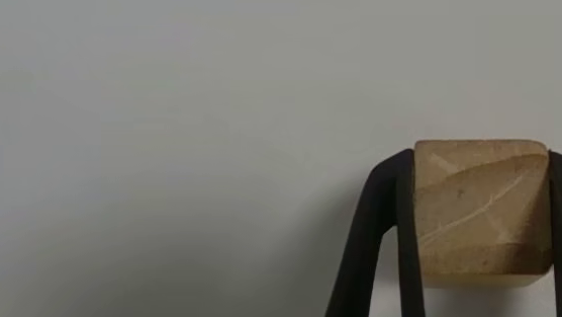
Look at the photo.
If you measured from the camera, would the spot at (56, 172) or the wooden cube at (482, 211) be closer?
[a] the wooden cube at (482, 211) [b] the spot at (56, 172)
a
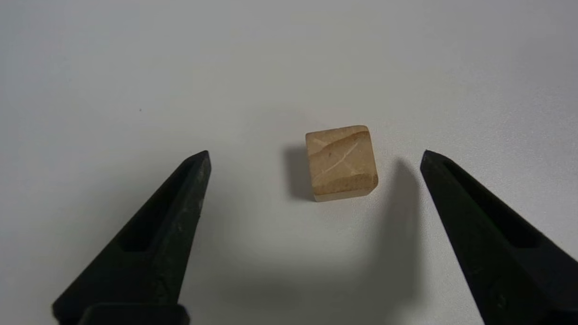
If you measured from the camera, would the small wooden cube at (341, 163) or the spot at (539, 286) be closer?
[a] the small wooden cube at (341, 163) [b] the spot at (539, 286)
b
